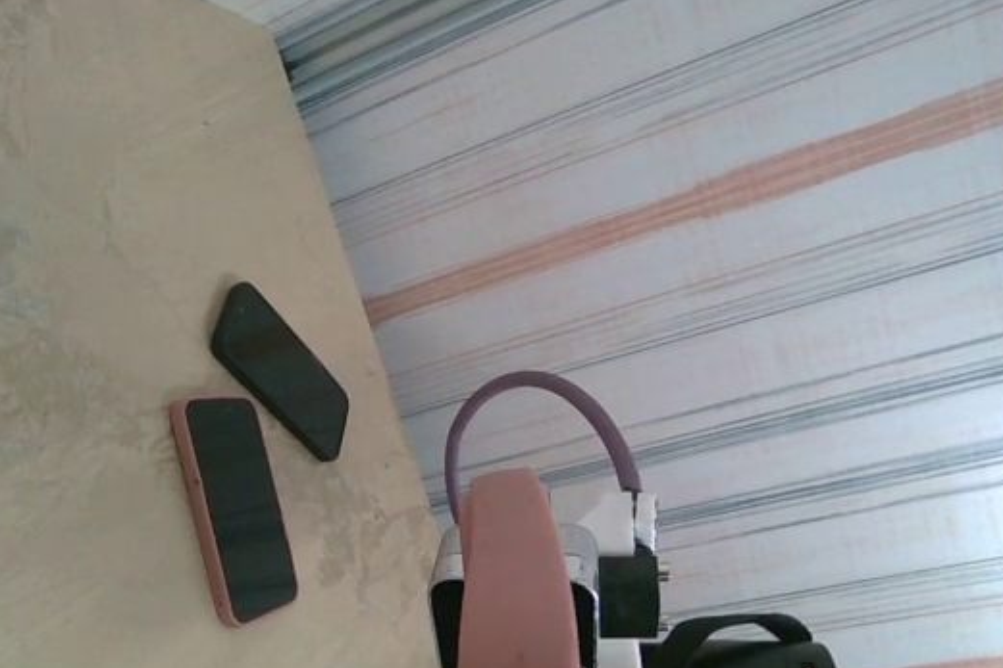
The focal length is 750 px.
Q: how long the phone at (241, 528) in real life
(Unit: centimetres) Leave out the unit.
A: 14.6
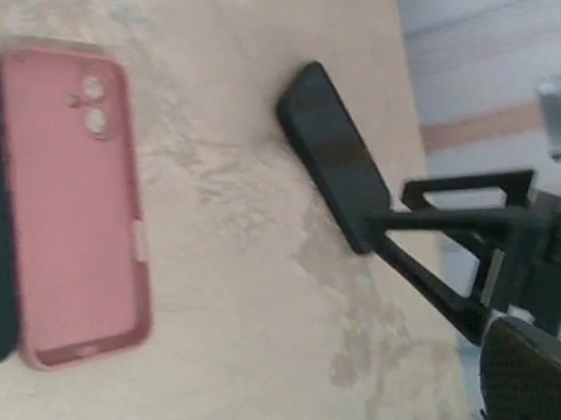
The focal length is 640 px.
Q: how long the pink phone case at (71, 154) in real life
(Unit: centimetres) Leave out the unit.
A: 15.3
